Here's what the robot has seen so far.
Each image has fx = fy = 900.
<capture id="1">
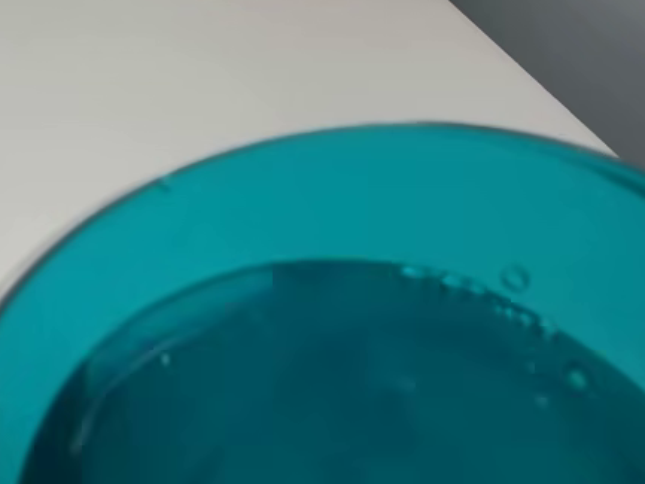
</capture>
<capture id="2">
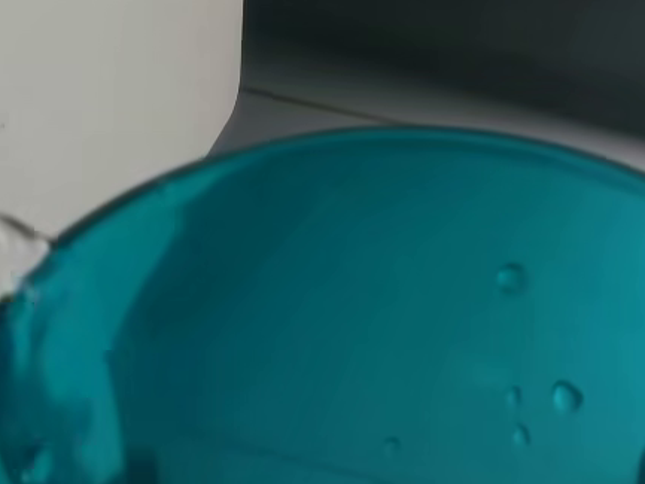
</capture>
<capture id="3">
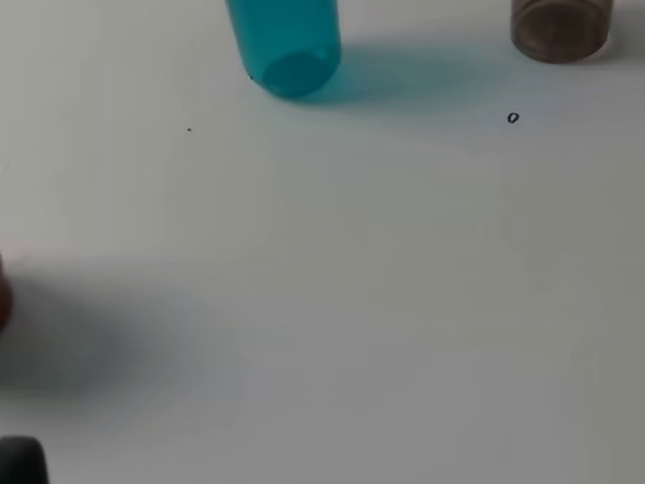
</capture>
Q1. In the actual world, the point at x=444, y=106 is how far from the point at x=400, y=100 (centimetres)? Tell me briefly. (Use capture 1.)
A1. It's about 2.4 centimetres.

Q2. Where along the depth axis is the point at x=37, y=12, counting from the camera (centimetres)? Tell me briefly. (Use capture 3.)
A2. Depth: 65.0 centimetres.

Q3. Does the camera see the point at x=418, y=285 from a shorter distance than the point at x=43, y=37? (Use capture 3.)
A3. yes

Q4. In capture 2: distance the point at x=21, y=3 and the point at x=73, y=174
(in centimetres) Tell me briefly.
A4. roughly 9.5 centimetres

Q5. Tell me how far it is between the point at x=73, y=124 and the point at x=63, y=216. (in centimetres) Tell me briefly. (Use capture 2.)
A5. The distance is about 4.4 centimetres.

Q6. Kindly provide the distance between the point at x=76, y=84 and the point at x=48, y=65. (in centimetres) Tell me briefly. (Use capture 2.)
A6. Around 2.9 centimetres.

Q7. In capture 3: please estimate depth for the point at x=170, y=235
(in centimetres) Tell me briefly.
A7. Approximately 50.9 centimetres.

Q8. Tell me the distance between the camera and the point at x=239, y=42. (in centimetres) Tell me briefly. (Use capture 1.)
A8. Roughly 52.5 centimetres from the viewpoint.

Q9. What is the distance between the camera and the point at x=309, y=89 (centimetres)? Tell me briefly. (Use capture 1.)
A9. Around 48.6 centimetres.

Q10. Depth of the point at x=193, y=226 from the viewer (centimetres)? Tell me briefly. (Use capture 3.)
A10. 51.1 centimetres or so.

